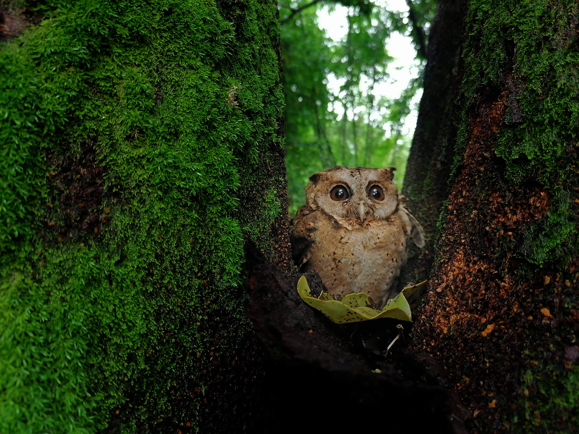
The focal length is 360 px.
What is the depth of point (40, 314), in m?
0.215
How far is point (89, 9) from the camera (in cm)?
23.7
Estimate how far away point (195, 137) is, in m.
0.262
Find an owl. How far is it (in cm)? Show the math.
Location: (354, 231)
Edge pixels: (336, 166), (378, 307)
Apparent span = √((378 − 336)² + (307 − 166)²) = 147 px
Physical span ≈ 18.0 cm
Distance from the camera = focal length × physical span / apparent span = 360 × 18.0 / 147 = 44.1 cm
